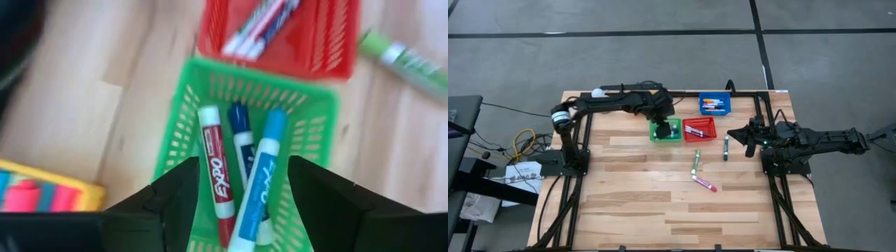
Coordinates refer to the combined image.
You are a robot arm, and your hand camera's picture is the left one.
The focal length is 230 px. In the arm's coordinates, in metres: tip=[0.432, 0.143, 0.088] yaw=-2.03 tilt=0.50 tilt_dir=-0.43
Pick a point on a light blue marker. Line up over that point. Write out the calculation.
Light blue marker: at (259, 183)
Where the gripper would land: (238, 165)
Gap right in the image ≈ 0.015 m
Gap up in the image ≈ -0.015 m
Image right, in the arm's axes = (cos(yaw), sin(yaw)) = (cos(-2.03), sin(-2.03)) = (-0.443, -0.896)
Image up, in the arm's axes = (-sin(yaw), cos(yaw)) = (0.896, -0.443)
Move = gap right * image right + gap up * image up = 0.015 * (-0.443, -0.896) + (-0.015) * (0.896, -0.443) = (-0.020, -0.007) m
Goal = tip + move = (0.432, 0.143) + (-0.020, -0.007) = (0.412, 0.136) m
Distance to move = sqrt((-0.020)^2 + (-0.007)^2) = 0.021 m
Already lined up (within 0.02 m)? 0.021 >= 0.02, so no
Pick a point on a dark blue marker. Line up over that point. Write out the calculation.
Dark blue marker: at (241, 134)
Where the gripper would land: (238, 165)
Gap right in the image ≈ 0.002 m
Gap up in the image ≈ 0.025 m
Image right, in the arm's axes = (cos(yaw), sin(yaw)) = (cos(-2.03), sin(-2.03)) = (-0.443, -0.896)
Image up, in the arm's axes = (-sin(yaw), cos(yaw)) = (0.896, -0.443)
Move = gap right * image right + gap up * image up = 0.002 * (-0.443, -0.896) + 0.025 * (0.896, -0.443) = (0.022, -0.013) m
Goal = tip + move = (0.432, 0.143) + (0.022, -0.013) = (0.454, 0.130) m
Distance to move = sqrt(0.022^2 + (-0.013)^2) = 0.026 m
Already lined up (within 0.02 m)? 0.026 >= 0.02, so no
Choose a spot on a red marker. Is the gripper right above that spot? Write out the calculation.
Red marker: at (213, 171)
Where the gripper would land: (238, 165)
Gap right in the image ≈ -0.021 m
Gap up in the image ≈ -0.006 m
Image right, in the arm's axes = (cos(yaw), sin(yaw)) = (cos(-2.03), sin(-2.03)) = (-0.443, -0.896)
Image up, in the arm's axes = (-sin(yaw), cos(yaw)) = (0.896, -0.443)
Move = gap right * image right + gap up * image up = -0.021 * (-0.443, -0.896) + (-0.006) * (0.896, -0.443) = (0.004, 0.021) m
Goal = tip + move = (0.432, 0.143) + (0.004, 0.021) = (0.436, 0.164) m
Distance to move = sqrt(0.004^2 + 0.021^2) = 0.021 m
Lined up (within 0.02 m)? 0.021 >= 0.02, so no
